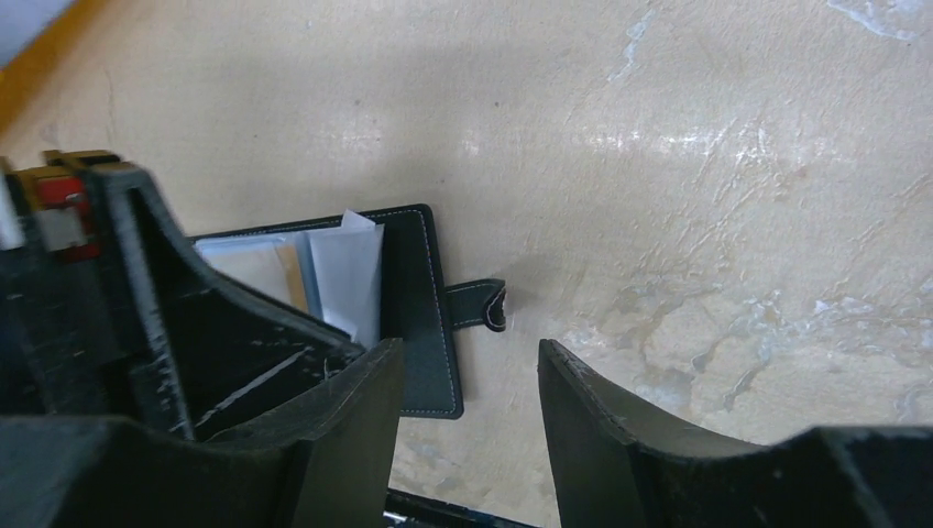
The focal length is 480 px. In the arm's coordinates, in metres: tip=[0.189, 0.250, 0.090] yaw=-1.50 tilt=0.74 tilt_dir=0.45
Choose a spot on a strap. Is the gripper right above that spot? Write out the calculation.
Strap: at (478, 296)
Spot straight below the gripper: (524, 304)
Offset right in the image ≈ -0.021 m
Offset up in the image ≈ 0.003 m
Image right, in the arm's axes = (cos(yaw), sin(yaw)) = (cos(-1.50), sin(-1.50)) = (0.071, -0.997)
Image up, in the arm's axes = (-sin(yaw), cos(yaw)) = (0.997, 0.071)
Move = offset right × image right + offset up × image up = -0.021 × (0.071, -0.997) + 0.003 × (0.997, 0.071) = (0.002, 0.021) m
Target = tip + move = (0.189, 0.250) + (0.002, 0.021) = (0.191, 0.271) m
Distance to move = √(0.002² + 0.021²) = 0.021 m
Lined up (within 0.02 m)? 0.021 ≥ 0.02, so no
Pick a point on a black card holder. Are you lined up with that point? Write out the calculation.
Black card holder: at (426, 310)
Spot straight below the gripper: (524, 304)
Offset right in the image ≈ -0.045 m
Offset up in the image ≈ -0.004 m
Image right, in the arm's axes = (cos(yaw), sin(yaw)) = (cos(-1.50), sin(-1.50)) = (0.071, -0.997)
Image up, in the arm's axes = (-sin(yaw), cos(yaw)) = (0.997, 0.071)
Move = offset right × image right + offset up × image up = -0.045 × (0.071, -0.997) + (-0.004) × (0.997, 0.071) = (-0.007, 0.045) m
Target = tip + move = (0.189, 0.250) + (-0.007, 0.045) = (0.182, 0.295) m
Distance to move = √((-0.007)² + 0.045²) = 0.046 m
Lined up (within 0.02 m)? 0.046 ≥ 0.02, so no
